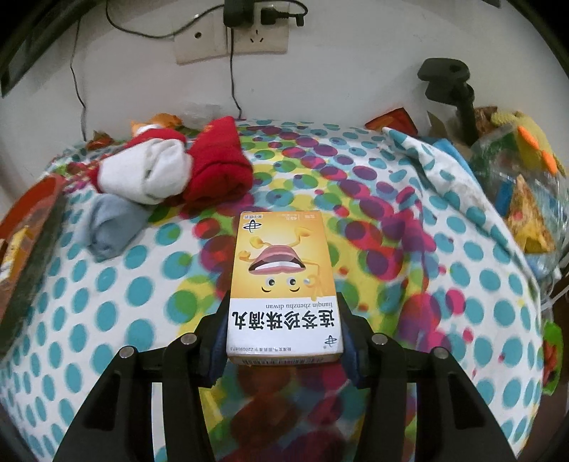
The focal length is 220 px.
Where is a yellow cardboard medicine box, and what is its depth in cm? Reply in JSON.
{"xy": [283, 281], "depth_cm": 10.3}
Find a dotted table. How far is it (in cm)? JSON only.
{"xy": [117, 306], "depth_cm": 12.2}
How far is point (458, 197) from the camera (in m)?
0.175
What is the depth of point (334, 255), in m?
0.153
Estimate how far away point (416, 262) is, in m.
0.126
